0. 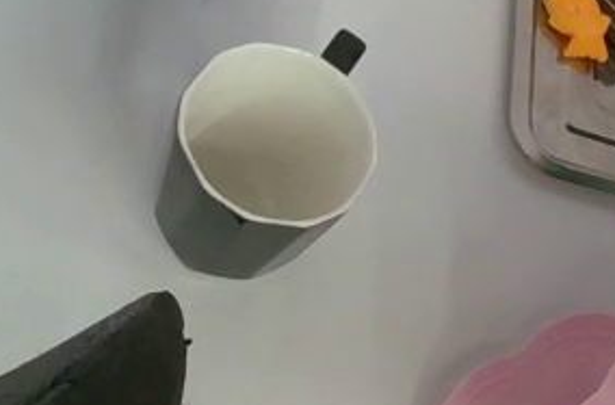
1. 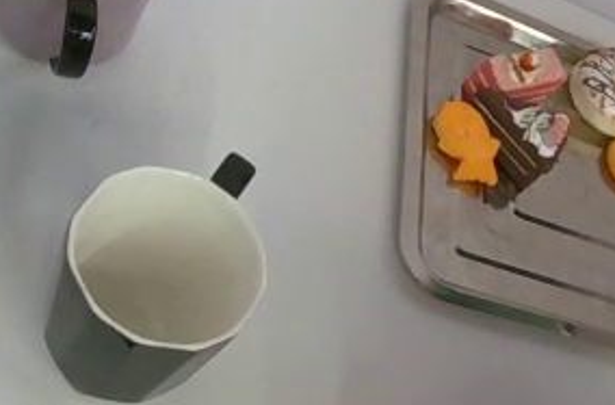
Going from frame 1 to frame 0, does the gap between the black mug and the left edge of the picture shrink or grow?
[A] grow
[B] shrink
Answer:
A
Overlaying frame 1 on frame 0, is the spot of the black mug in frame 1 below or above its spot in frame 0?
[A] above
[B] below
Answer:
B
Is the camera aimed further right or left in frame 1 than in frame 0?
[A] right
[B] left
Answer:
A
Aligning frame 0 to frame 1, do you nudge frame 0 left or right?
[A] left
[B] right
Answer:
A
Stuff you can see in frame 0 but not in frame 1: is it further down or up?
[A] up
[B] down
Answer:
B
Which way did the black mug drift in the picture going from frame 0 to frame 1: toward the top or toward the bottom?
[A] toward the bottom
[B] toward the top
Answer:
A
